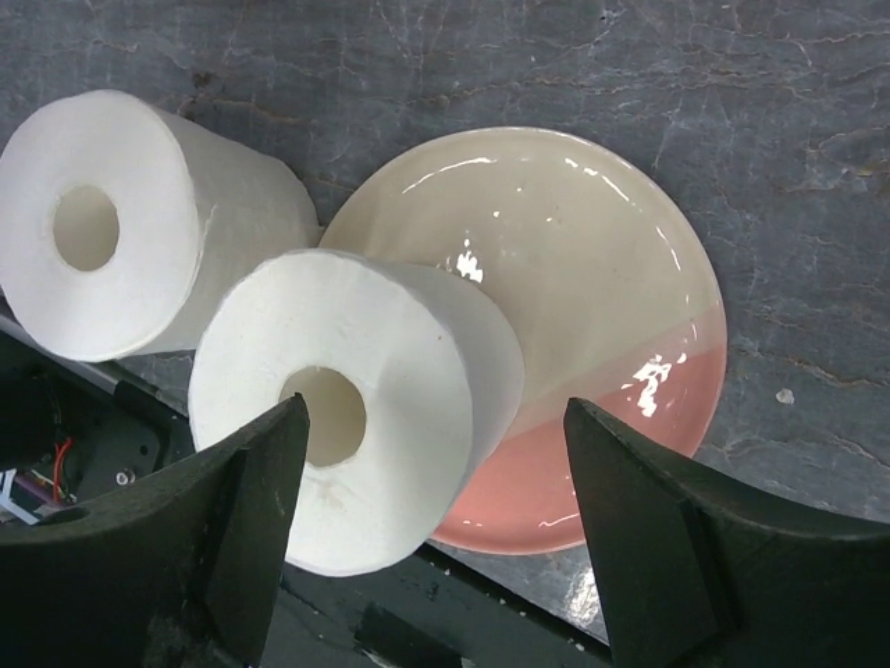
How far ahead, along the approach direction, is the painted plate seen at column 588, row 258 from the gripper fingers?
Roughly 11.3 centimetres ahead of the tips.
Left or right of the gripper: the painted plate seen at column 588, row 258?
Right, I think.
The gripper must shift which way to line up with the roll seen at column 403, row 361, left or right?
Left for the roll seen at column 403, row 361.
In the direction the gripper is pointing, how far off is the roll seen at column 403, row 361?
It's 2.7 centimetres.
